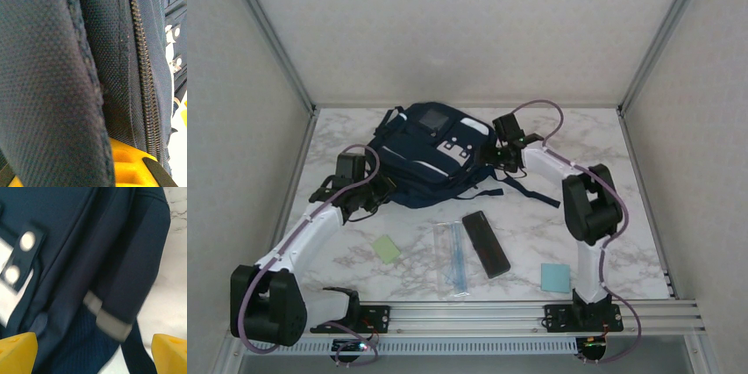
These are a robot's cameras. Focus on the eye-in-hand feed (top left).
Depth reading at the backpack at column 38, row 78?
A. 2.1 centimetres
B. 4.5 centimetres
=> B. 4.5 centimetres
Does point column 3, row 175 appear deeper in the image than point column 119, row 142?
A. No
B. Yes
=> A. No
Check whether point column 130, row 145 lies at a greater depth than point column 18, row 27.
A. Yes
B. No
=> A. Yes
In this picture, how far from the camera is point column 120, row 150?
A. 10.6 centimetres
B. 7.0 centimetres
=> B. 7.0 centimetres
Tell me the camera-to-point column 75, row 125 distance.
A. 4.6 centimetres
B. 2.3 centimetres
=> A. 4.6 centimetres
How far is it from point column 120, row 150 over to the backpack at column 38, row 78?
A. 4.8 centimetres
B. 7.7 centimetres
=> A. 4.8 centimetres
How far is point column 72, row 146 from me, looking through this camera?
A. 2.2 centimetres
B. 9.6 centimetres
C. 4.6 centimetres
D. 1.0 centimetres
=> C. 4.6 centimetres
